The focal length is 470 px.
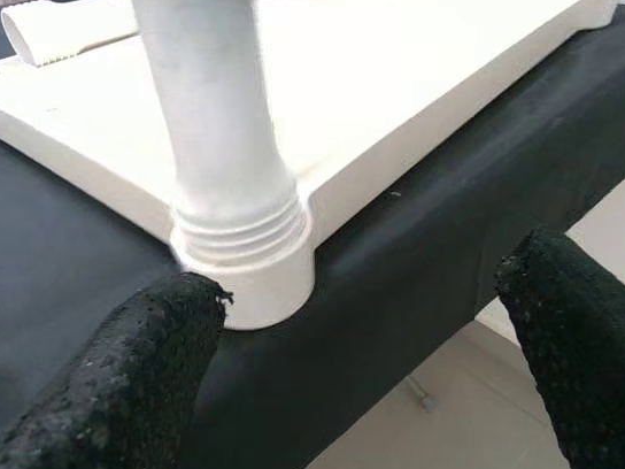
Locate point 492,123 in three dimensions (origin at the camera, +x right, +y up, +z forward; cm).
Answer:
(11.8, 7.3, 30.1)

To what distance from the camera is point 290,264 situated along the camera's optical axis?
18.1cm

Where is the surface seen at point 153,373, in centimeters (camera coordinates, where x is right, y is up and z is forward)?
(-2.4, -2.1, 6.9)

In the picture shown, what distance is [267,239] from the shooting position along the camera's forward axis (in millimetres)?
173

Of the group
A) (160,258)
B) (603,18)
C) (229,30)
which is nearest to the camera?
(229,30)

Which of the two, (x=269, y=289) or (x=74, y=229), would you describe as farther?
(x=74, y=229)

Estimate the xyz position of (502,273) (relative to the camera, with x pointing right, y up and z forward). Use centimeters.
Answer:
(4.1, -0.8, 9.8)

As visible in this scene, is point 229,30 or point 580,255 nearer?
point 580,255

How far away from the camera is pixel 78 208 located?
27.1cm

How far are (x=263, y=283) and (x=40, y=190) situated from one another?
0.629 feet

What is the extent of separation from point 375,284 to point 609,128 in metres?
0.24

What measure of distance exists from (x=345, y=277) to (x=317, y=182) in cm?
4.6

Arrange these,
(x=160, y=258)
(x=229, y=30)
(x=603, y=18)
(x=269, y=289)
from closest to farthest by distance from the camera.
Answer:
(x=229, y=30) < (x=269, y=289) < (x=160, y=258) < (x=603, y=18)

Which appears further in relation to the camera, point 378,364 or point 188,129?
point 378,364

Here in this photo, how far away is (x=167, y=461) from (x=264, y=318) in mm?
117

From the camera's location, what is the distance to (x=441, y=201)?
0.807 feet

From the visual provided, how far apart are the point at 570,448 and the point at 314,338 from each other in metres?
0.14

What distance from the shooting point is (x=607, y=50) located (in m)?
0.39

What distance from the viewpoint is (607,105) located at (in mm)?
326

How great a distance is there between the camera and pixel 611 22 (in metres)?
0.45

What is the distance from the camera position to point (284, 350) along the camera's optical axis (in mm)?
194

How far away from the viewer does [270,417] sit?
20.2 centimetres
